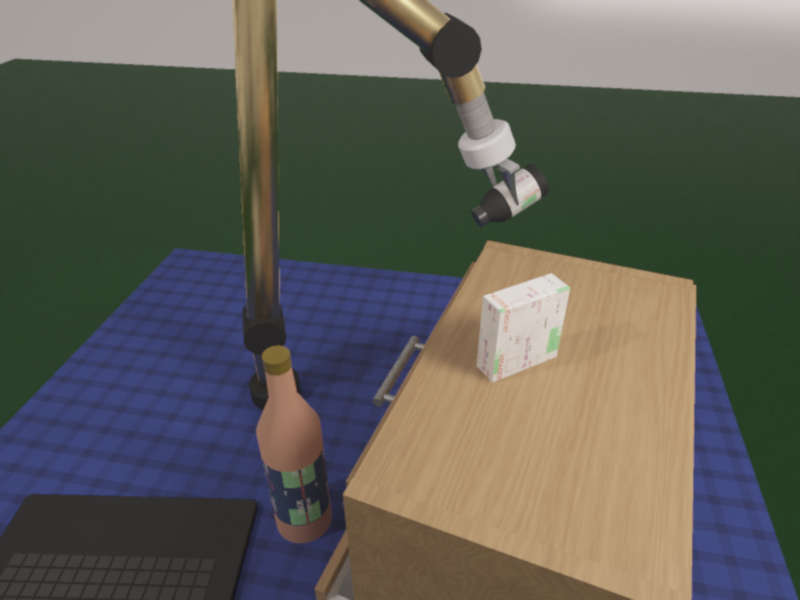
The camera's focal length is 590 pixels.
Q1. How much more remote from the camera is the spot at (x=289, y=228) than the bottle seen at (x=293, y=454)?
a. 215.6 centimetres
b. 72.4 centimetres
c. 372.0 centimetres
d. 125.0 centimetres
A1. a.

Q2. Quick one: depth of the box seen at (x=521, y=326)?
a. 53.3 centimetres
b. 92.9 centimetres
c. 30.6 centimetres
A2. a.

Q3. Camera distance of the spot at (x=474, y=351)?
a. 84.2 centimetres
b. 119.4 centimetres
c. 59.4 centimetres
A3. c.

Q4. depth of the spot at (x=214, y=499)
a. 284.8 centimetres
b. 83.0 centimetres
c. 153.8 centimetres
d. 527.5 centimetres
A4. b.

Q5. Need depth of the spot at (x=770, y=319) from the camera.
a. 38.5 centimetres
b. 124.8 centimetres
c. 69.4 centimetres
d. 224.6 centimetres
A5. d.

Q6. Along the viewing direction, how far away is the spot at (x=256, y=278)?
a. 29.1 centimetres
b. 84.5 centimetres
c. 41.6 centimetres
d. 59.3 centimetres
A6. b.

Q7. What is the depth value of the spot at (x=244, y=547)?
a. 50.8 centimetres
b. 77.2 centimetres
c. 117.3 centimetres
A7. b.

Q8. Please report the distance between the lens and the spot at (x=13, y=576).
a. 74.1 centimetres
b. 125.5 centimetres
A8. a.

